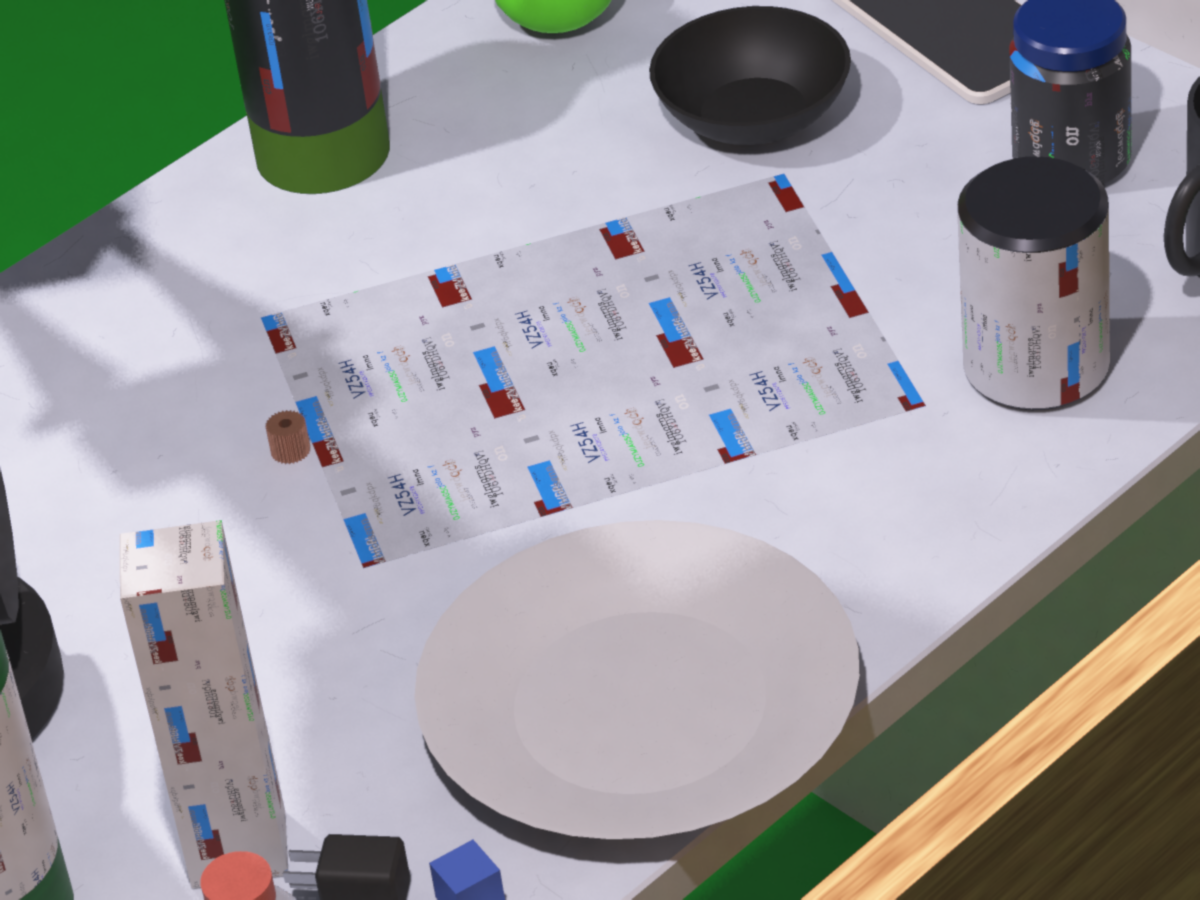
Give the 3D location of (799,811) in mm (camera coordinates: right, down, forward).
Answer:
(150, 272, 2845)

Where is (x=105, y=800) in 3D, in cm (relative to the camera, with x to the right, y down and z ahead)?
(-23.0, 16.3, 176.0)

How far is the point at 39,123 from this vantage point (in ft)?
11.78

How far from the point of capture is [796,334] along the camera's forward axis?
1.96 metres

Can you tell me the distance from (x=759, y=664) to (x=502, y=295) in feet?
1.05

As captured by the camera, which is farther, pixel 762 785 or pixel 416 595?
pixel 416 595

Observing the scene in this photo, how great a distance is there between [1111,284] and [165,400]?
19.54 inches

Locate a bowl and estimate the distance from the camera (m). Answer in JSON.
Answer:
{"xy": [750, 73], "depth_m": 2.126}

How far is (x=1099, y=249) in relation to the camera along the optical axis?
184.7 cm

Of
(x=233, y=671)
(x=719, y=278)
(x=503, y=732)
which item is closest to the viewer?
(x=233, y=671)

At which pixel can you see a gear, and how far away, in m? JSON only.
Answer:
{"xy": [288, 437], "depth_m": 1.912}

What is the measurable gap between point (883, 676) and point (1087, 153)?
1.225ft

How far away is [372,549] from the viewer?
187.0 cm

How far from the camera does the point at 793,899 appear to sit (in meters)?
2.78

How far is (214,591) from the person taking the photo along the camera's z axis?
1593mm

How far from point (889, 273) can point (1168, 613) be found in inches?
34.24

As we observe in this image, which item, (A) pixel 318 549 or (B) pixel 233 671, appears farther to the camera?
(A) pixel 318 549

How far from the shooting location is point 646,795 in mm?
1723

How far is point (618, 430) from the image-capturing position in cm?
191.9
